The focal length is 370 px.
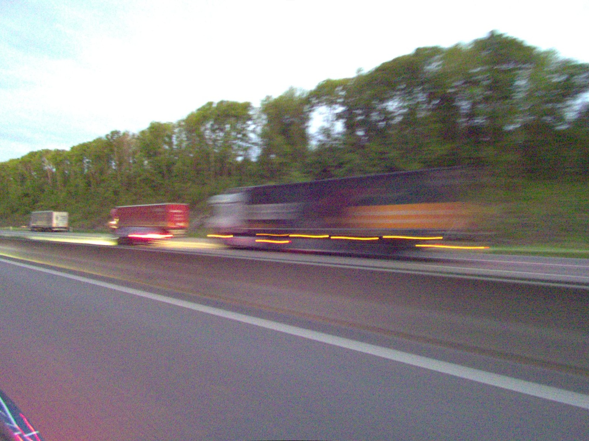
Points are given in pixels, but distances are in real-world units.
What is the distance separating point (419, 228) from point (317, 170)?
55.0m

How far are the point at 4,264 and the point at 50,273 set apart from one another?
189 inches

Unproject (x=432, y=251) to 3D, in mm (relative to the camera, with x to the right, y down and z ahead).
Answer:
(5990, 1305, 15977)

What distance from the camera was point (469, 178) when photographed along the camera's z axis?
14837mm

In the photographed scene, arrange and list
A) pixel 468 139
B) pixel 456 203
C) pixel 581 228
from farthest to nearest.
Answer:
pixel 468 139 > pixel 581 228 > pixel 456 203

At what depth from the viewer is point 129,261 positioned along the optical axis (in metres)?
9.93

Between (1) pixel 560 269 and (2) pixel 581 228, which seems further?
(2) pixel 581 228

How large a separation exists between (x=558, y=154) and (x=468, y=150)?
10556 millimetres

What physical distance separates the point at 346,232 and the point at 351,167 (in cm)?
4329

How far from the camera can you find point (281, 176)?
76209 mm

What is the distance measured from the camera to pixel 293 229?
20898 mm

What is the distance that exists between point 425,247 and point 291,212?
7405 millimetres

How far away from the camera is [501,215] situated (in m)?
14.2

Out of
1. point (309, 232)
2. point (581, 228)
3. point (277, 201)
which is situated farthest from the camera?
point (581, 228)

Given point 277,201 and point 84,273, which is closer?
point 84,273

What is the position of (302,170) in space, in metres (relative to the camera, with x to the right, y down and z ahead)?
(1.57, -9.48, 71.59)

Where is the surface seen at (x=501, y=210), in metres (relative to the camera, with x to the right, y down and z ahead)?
(7.95, -0.40, 14.16)

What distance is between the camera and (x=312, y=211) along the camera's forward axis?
19.9 m

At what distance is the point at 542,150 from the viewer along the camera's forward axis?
4886cm

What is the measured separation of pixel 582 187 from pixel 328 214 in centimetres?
4126

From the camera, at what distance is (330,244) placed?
19291 mm

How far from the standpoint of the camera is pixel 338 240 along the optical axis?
19.0 meters

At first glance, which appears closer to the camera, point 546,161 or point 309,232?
point 309,232
